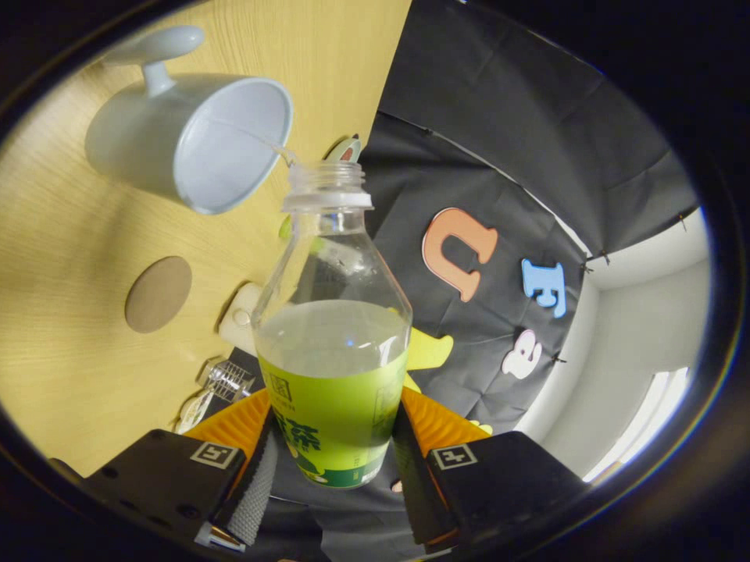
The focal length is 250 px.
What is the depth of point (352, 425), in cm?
9.0
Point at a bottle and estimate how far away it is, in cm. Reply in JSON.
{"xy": [331, 317], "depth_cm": 8.5}
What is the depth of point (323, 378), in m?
0.081
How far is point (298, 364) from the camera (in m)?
0.083
